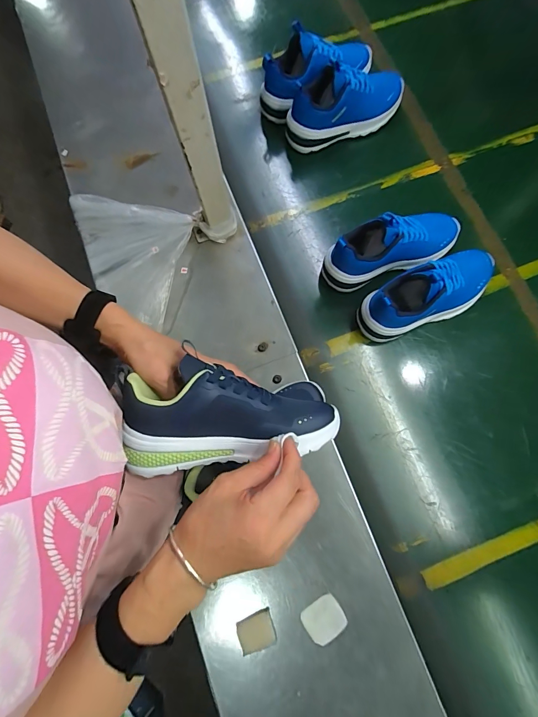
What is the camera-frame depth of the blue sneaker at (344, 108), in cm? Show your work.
Opposite edges: (285, 121), (404, 84)
Real size across the line of sight ≈ 22.5 cm
Size in pixels = √((404 − 285)² + (121 − 84)²) = 125 px
Focal length ≈ 340 px
Distance = focal length × real size ÷ size in pixels = 340 × 22.5 ÷ 125 = 61.2 cm
